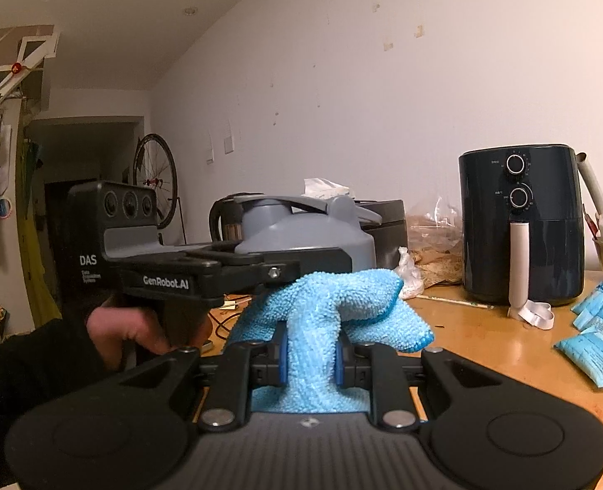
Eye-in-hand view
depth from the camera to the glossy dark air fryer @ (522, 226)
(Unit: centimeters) about 38.2 cm
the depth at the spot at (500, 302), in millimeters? about 466 mm
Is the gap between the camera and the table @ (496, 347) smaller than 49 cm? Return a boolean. true
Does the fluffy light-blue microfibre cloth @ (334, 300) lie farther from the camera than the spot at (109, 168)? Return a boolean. false
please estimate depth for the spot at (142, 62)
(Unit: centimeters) about 196.6 cm
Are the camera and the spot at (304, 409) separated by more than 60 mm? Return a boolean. true
